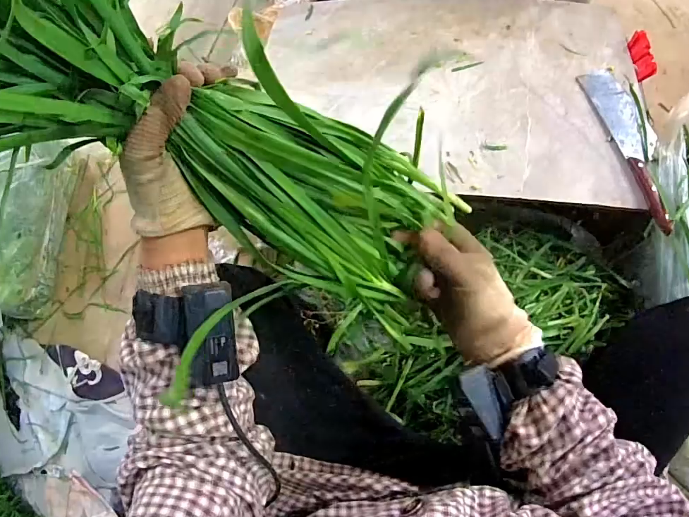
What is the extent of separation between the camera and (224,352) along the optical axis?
0.912ft

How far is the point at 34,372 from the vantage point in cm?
107.9

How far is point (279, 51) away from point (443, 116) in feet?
1.135

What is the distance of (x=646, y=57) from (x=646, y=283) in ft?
1.272

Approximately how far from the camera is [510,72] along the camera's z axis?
0.617 metres

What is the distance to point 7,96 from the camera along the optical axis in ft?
0.609

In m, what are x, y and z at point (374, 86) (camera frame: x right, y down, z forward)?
(0.050, -0.281, 0.672)

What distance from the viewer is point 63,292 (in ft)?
3.678

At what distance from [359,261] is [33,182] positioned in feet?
3.618

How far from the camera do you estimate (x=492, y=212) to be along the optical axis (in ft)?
2.222

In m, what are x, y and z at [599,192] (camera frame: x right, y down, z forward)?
(0.359, -0.088, 0.528)

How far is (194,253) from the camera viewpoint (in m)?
0.298

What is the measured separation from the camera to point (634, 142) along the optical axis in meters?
0.525

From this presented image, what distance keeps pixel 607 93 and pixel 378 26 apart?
42.2cm

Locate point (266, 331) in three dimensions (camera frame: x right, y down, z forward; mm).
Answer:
(-112, 106, 618)

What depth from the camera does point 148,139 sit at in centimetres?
23.6

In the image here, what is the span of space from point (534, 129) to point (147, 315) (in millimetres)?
563
